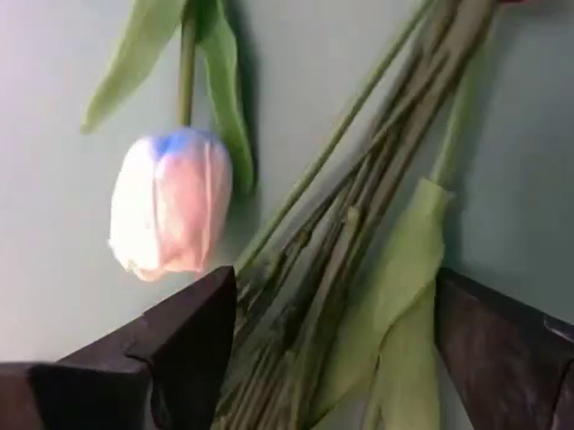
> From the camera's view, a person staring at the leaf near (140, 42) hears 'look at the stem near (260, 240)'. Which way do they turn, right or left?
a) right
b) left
a
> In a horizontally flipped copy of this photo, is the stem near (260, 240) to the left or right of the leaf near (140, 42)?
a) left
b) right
a
